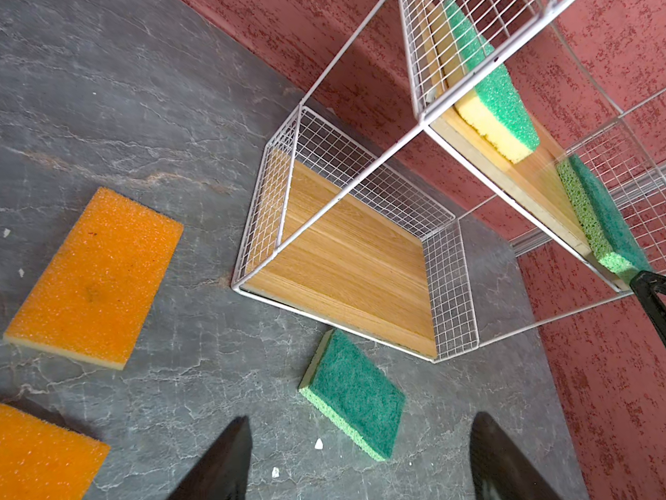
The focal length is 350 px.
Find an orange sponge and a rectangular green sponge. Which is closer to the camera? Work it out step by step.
Orange sponge: at (82, 312), depth ≈ 23.5 cm
Rectangular green sponge: at (345, 384), depth ≈ 35.5 cm
Depths: 23.5 < 35.5
Closer: orange sponge
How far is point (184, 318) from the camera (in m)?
0.30
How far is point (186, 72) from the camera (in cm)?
41.9
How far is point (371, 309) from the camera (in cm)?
43.6
